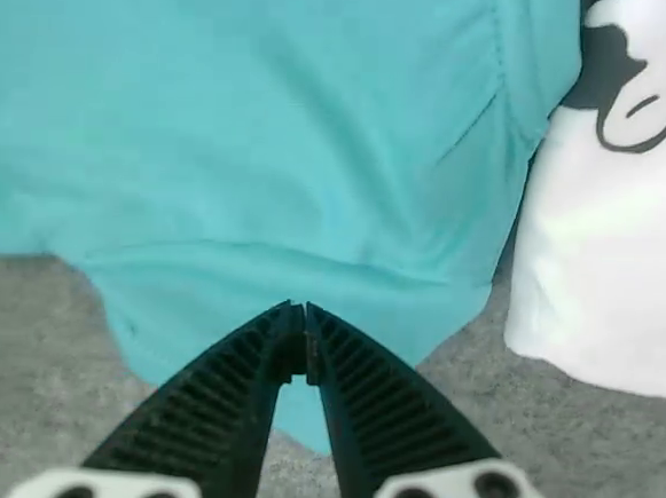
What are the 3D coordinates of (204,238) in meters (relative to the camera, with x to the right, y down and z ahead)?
(-0.044, -0.004, 0.180)

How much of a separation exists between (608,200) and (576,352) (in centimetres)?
4.7

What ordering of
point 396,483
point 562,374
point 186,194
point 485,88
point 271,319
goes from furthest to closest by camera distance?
point 562,374 → point 186,194 → point 485,88 → point 271,319 → point 396,483

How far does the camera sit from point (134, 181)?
0.569ft

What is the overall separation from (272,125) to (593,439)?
0.18 m

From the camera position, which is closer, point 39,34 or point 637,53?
point 637,53

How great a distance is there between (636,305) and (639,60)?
0.231 feet

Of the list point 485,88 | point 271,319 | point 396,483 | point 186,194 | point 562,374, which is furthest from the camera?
point 562,374

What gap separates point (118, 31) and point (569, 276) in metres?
0.15

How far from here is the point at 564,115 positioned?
0.15m

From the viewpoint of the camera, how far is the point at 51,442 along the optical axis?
0.22m

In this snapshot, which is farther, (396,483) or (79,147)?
(79,147)

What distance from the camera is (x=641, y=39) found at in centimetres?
13.2

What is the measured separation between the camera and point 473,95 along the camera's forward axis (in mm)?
154

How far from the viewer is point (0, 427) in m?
0.22

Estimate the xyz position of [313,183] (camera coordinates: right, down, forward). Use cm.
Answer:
(-0.6, -2.1, 17.1)

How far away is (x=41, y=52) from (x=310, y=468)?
7.36 inches

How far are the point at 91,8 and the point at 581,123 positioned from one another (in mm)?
146

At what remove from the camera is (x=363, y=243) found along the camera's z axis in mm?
175

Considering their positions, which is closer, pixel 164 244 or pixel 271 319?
pixel 271 319

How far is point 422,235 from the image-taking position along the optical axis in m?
0.17

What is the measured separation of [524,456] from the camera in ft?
0.71

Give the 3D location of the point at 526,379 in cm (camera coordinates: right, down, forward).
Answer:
(7.4, 5.0, 20.0)
